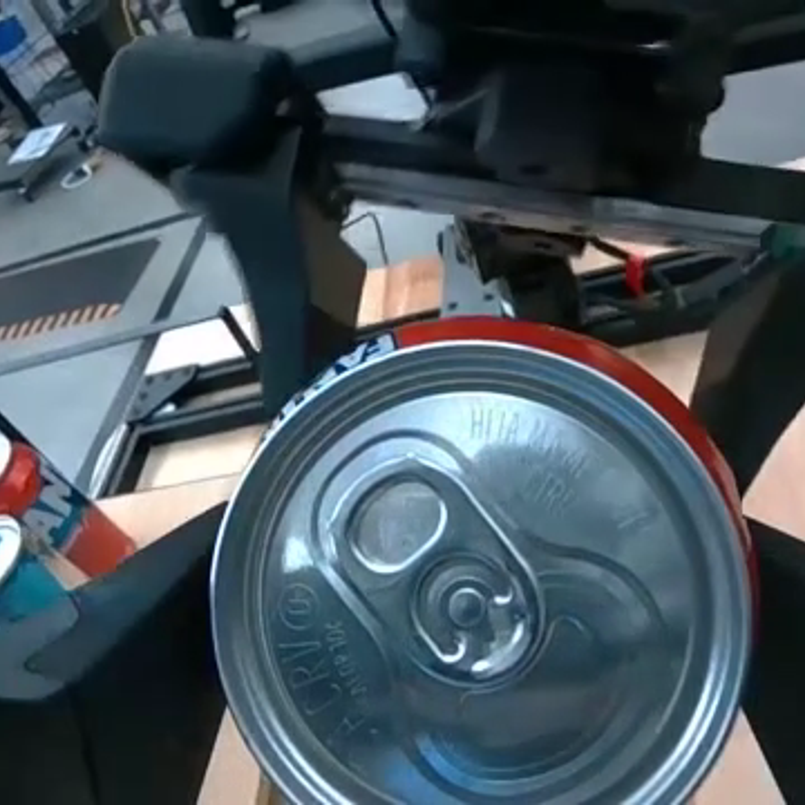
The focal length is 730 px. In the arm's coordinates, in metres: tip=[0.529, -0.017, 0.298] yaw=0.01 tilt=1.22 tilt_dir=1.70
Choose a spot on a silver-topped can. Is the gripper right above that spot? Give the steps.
Silver-topped can: at (484, 582)
Spot straight below the gripper: (476, 535)
Gap right in the picture: about 0.005 m
Gap up in the picture: about -0.023 m
Picture right, in the arm's axes = (cos(yaw), sin(yaw)) = (cos(0.01), sin(0.01)) = (1.000, 0.010)
Picture up, in the arm's axes = (-sin(yaw), cos(yaw)) = (-0.010, 1.000)
Move = gap right * picture right + gap up * picture up = 0.005 * (1.000, 0.010) + (-0.023) * (-0.010, 1.000) = (0.005, -0.023) m
New position = tip + move = (0.529, -0.017) + (0.005, -0.023) = (0.534, -0.040) m
Length of the move = sqrt(0.005^2 + (-0.023)^2) = 0.024 m
Lined up (within 0.02 m)? 0.024 >= 0.02, so no
